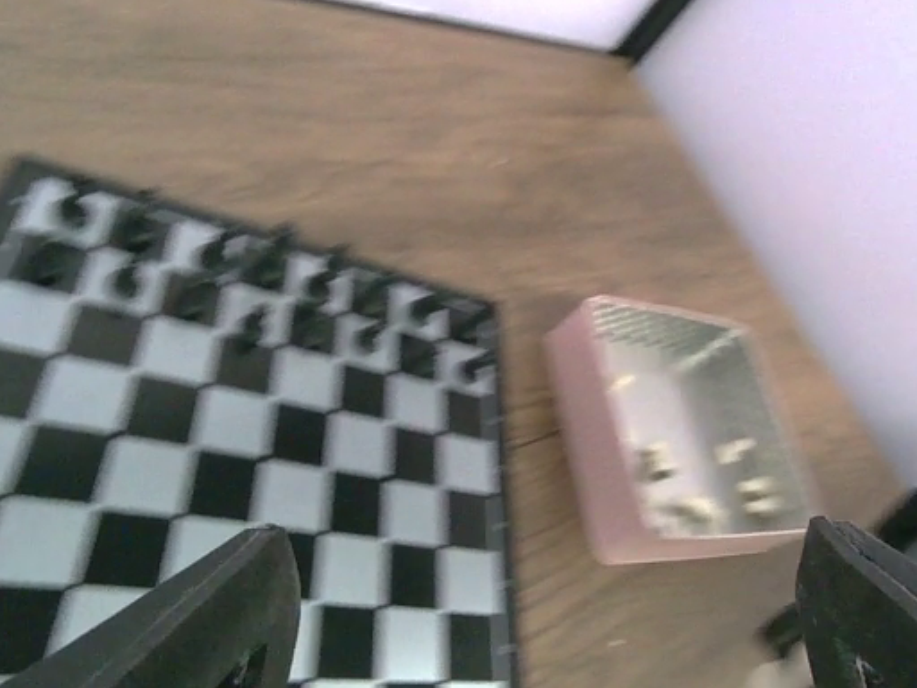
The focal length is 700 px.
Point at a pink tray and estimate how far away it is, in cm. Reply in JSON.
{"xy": [683, 455], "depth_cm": 52.4}
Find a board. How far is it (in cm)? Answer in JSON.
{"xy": [137, 434], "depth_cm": 30.8}
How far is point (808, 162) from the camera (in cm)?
76.9
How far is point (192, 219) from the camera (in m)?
0.386
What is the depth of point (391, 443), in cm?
37.7
